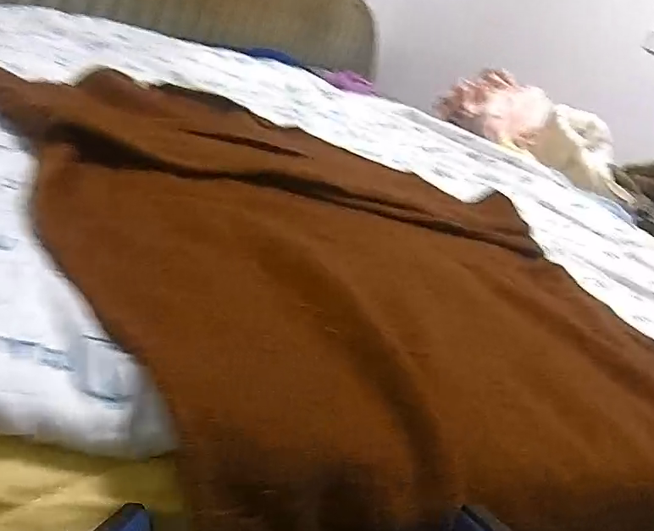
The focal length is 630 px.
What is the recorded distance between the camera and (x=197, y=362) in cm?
17.5

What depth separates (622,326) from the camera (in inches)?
16.38

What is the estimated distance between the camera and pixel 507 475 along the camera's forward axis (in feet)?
0.642

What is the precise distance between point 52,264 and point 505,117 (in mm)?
1444

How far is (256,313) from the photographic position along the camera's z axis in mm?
213

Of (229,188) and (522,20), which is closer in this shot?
(229,188)

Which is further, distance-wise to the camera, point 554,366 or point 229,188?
point 229,188

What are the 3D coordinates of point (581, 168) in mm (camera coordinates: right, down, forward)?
(562, -230, 1321)

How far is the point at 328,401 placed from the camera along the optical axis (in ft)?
0.589

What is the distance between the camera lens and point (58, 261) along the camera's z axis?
0.208m

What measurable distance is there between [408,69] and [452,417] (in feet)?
9.395

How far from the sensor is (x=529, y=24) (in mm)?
2566

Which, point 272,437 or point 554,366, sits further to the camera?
point 554,366

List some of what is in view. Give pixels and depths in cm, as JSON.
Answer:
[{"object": "brown garment", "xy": [355, 308], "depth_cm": 22.8}]

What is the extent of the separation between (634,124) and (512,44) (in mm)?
633

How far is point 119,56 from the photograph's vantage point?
656 millimetres

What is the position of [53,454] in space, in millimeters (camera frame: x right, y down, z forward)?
(-70, 47, 146)

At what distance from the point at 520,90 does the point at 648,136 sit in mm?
1158
